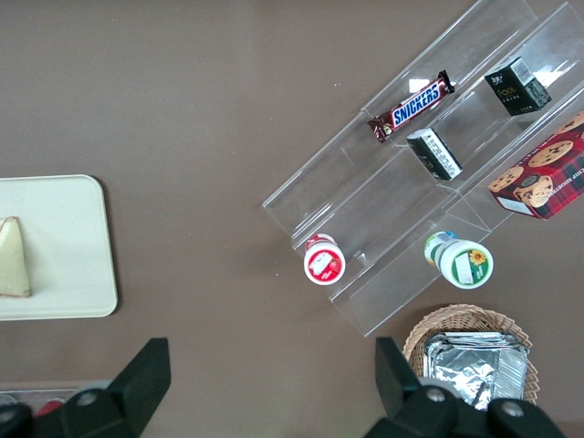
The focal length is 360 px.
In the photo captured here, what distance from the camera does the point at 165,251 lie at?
0.645m

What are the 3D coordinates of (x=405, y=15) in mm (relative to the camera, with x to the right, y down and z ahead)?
(170, -318, 576)

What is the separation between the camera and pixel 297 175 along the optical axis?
61.6 cm

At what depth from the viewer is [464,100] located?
0.578 meters

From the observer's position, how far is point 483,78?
561mm

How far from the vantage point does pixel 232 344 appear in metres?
0.671

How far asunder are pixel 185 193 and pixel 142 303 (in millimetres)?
220

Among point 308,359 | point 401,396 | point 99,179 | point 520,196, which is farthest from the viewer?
point 308,359

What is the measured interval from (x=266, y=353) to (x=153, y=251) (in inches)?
10.95

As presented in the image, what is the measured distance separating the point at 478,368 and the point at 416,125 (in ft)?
1.348

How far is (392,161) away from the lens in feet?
2.007

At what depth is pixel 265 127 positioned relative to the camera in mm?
607

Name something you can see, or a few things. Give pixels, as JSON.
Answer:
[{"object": "sandwich", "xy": [14, 258]}]

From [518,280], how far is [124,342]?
726mm

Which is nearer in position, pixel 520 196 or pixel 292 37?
pixel 520 196

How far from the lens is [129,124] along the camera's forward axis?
611 millimetres

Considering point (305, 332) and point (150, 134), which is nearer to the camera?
point (150, 134)

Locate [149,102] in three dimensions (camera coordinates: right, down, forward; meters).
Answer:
(-0.246, -0.189, 0.603)
